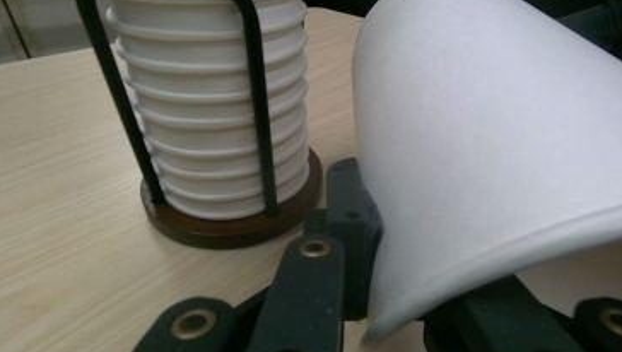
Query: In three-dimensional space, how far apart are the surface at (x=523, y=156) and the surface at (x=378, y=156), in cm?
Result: 3.6 cm
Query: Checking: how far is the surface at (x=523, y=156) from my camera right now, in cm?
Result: 6.1 cm
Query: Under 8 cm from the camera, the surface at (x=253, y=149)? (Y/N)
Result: N
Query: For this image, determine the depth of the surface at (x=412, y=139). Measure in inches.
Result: 3.2 in
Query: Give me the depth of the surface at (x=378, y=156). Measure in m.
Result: 0.092 m
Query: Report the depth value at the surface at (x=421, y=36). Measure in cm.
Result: 9.6 cm
